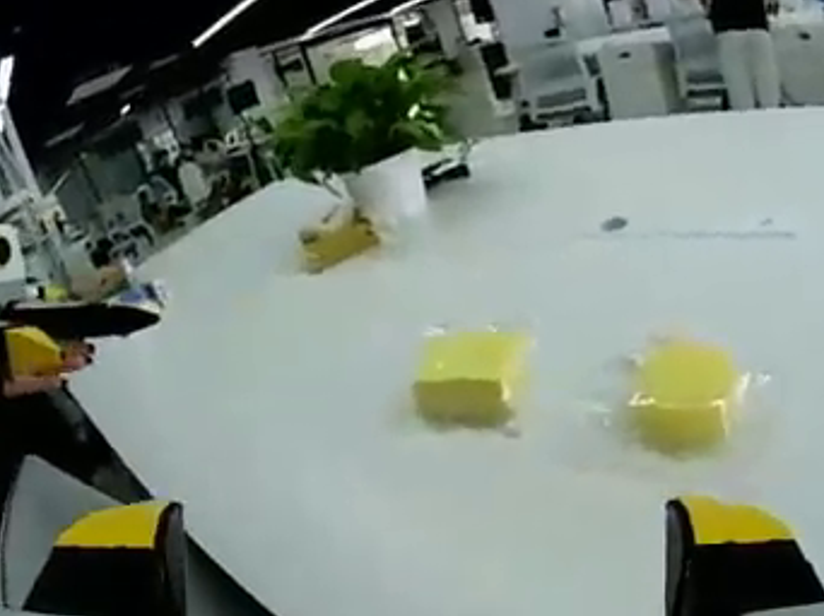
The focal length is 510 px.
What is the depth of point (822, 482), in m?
0.233
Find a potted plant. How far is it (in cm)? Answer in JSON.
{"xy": [357, 126], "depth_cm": 78.5}
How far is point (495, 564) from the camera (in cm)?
29.4
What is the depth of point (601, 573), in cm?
25.9
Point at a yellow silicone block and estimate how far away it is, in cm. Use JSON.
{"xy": [471, 366], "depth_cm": 43.0}
